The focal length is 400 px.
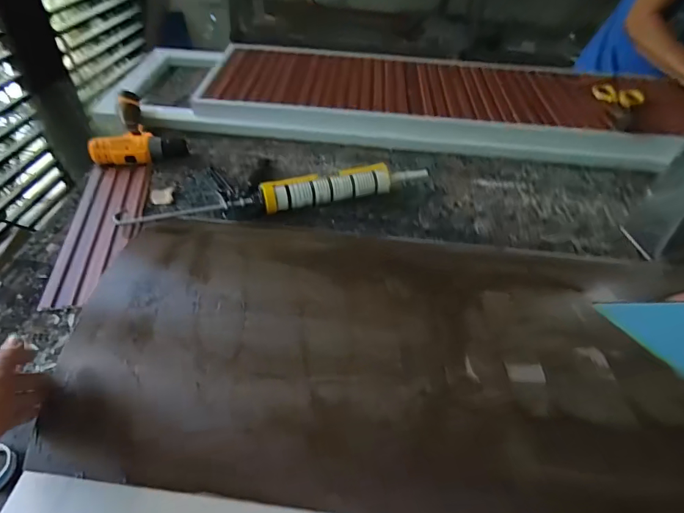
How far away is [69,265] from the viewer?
0.595 meters

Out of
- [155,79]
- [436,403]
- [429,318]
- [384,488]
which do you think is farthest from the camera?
[155,79]

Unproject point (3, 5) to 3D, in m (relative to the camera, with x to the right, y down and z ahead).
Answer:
(-1.193, -0.883, 1.303)

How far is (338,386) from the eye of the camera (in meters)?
0.443

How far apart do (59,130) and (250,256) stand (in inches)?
61.98

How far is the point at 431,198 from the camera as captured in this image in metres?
0.803

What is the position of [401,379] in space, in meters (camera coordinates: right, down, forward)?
(0.065, 0.138, 0.455)

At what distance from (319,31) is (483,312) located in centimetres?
218.0

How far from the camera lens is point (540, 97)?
1090 mm

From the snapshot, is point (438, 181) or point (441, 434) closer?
point (441, 434)

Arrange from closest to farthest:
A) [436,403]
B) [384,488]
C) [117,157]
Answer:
[384,488] → [436,403] → [117,157]

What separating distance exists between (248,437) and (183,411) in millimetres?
78

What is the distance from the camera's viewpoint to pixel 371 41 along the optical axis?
7.334 feet

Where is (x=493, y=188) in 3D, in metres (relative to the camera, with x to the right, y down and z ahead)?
(0.304, -0.138, 0.839)

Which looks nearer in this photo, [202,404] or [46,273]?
[202,404]

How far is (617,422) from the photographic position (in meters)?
0.453

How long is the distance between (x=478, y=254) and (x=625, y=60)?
1.162 metres

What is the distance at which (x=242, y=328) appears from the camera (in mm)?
475

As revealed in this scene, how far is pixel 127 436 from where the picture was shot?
408 mm

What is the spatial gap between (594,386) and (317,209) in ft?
1.599

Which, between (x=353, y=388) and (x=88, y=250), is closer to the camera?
(x=353, y=388)

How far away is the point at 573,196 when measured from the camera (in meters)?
0.852

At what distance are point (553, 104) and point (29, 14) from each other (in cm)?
181.0
